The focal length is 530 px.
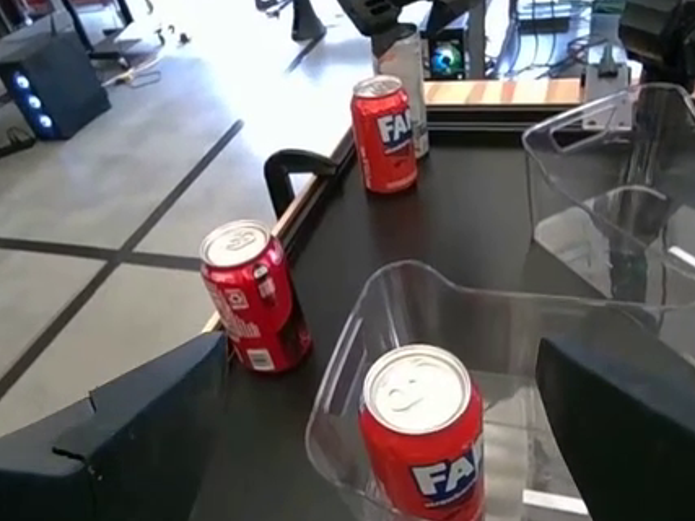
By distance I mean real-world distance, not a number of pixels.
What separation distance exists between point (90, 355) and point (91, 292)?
0.327m

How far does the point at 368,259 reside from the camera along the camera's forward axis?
0.551 m

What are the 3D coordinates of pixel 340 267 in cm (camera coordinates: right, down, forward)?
(-0.7, 0.8, 55.0)

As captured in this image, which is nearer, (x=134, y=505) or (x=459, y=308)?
(x=134, y=505)

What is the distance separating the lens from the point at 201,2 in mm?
4433

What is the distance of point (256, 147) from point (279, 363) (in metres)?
2.185

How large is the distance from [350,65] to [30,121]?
5.929 ft

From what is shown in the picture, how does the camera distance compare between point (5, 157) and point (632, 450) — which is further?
point (5, 157)

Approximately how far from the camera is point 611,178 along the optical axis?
0.550 meters

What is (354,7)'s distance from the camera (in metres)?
0.475

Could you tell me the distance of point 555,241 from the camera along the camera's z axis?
1.624 ft

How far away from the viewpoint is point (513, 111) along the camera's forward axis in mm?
707

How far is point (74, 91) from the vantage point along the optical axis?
2.882 meters

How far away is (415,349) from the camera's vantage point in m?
0.287

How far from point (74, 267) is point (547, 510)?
2066mm

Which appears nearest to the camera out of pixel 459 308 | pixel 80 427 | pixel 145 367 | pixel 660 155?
pixel 80 427

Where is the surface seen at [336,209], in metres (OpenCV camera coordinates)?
(-0.014, -0.061, 0.632)
